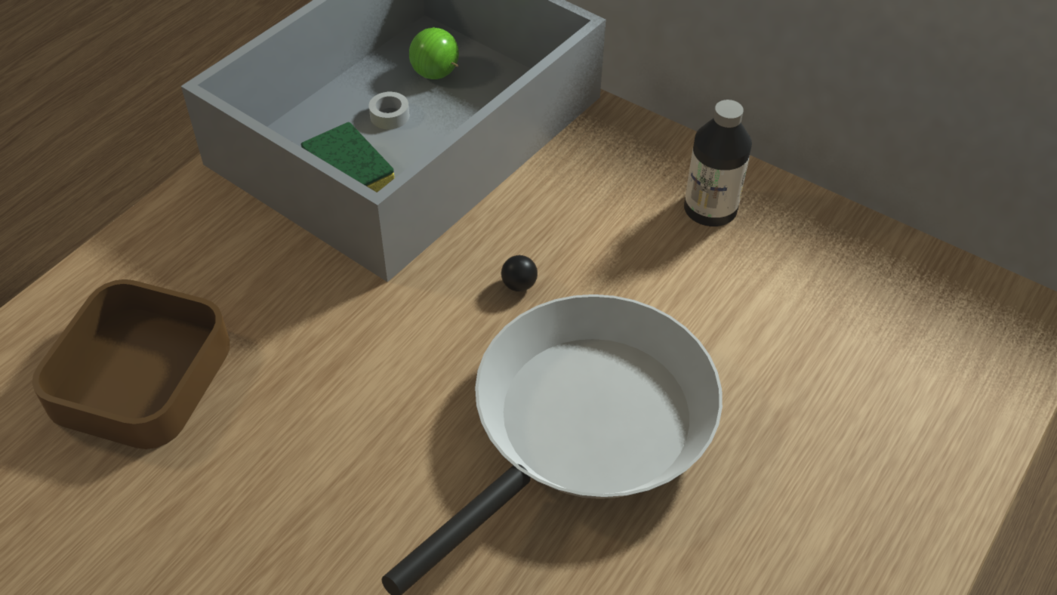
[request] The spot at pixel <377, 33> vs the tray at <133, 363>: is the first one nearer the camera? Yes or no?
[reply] No.
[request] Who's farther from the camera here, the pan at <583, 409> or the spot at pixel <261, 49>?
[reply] The spot at pixel <261, 49>.
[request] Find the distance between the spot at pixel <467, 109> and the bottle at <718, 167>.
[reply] About 35.7 centimeters.
